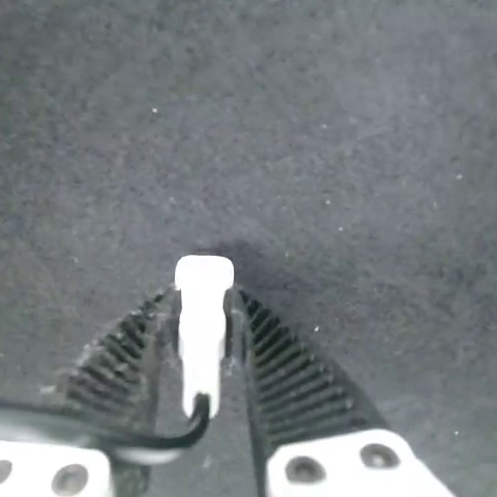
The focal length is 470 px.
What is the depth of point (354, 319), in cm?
12.8
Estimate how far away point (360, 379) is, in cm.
13.9
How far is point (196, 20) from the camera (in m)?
0.09
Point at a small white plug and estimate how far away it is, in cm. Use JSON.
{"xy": [204, 343], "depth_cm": 12.0}
